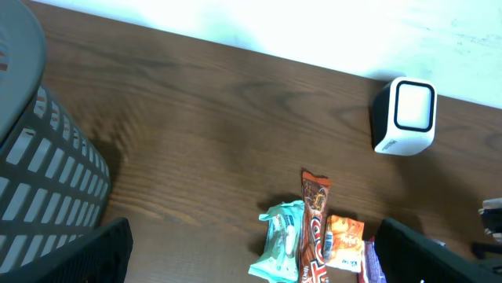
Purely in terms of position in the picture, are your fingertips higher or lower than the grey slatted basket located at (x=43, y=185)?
lower

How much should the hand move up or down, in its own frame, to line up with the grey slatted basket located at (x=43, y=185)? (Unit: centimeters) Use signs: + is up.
-5.5

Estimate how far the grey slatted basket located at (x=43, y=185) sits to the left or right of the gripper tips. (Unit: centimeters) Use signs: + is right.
-17.7

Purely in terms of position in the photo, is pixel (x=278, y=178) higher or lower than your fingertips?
higher

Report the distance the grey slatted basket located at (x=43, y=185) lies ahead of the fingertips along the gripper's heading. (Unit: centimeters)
10.5

